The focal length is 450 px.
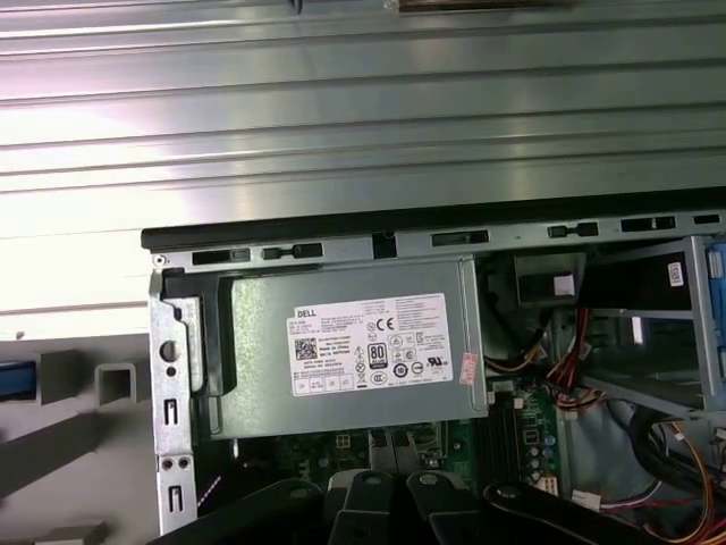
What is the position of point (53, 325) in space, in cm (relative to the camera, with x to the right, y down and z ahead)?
(-25.8, 3.9, 37.1)

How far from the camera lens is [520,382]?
353 millimetres

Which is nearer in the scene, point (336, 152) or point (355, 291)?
point (355, 291)

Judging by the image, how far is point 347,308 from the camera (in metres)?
0.22

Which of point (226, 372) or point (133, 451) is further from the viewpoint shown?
point (133, 451)

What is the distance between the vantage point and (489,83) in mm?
390

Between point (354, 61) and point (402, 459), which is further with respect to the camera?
point (354, 61)

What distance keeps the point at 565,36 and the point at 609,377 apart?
295 mm

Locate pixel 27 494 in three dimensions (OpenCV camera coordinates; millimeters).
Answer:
(-270, 173, 357)

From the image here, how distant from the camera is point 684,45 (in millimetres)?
396

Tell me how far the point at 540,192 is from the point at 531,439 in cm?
20.4

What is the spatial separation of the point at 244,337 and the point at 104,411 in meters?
0.23

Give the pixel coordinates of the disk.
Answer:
[14, 380]

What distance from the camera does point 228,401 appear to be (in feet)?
0.70

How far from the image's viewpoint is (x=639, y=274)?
0.26 meters

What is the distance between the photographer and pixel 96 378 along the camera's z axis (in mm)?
324

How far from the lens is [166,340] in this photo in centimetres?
20.0

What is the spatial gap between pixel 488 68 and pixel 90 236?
37.1 centimetres
